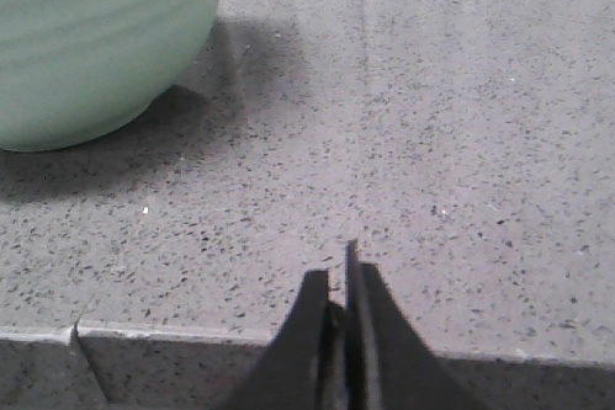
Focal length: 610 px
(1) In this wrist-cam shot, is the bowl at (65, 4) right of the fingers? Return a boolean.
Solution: false
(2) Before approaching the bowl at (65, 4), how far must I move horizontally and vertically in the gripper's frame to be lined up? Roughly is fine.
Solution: left 0.09 metres, then up 0.04 metres
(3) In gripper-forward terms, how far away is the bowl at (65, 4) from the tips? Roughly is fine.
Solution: 0.11 metres
